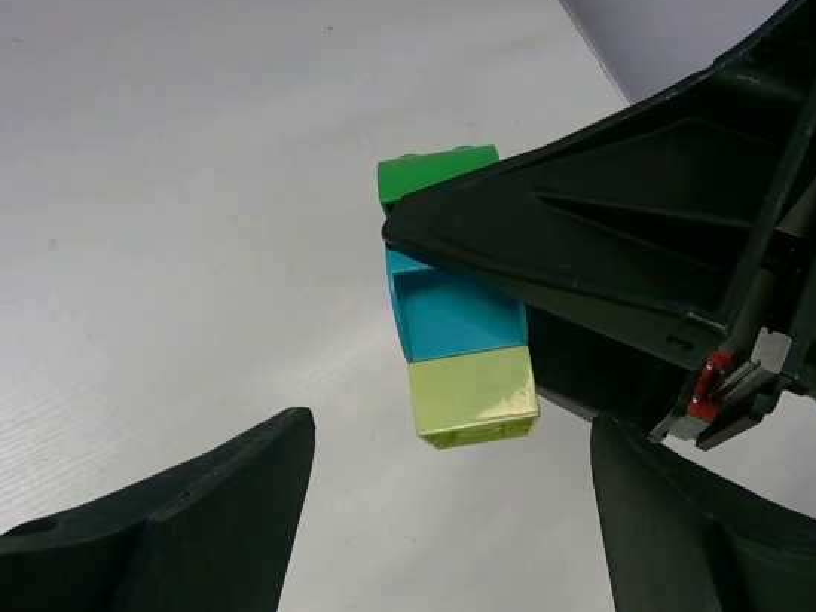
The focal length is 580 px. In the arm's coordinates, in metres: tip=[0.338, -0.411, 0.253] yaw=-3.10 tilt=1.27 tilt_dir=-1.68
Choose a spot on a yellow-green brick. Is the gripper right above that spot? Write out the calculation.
Yellow-green brick: at (473, 398)
Where the gripper would land: (448, 421)
Offset right in the image ≈ 0.003 m
Offset up in the image ≈ 0.004 m
Image right, in the arm's axes = (cos(yaw), sin(yaw)) = (cos(-3.10), sin(-3.10)) = (-0.999, -0.042)
Image up, in the arm's axes = (-sin(yaw), cos(yaw)) = (0.042, -0.999)
Move = offset right × image right + offset up × image up = 0.003 × (-0.999, -0.042) + 0.004 × (0.042, -0.999) = (-0.003, -0.004) m
Goal = tip + move = (0.338, -0.411) + (-0.003, -0.004) = (0.335, -0.415) m
Distance to move = √((-0.003)² + (-0.004)²) = 0.005 m
Lined up (within 0.02 m)? 0.005 < 0.02, so yes
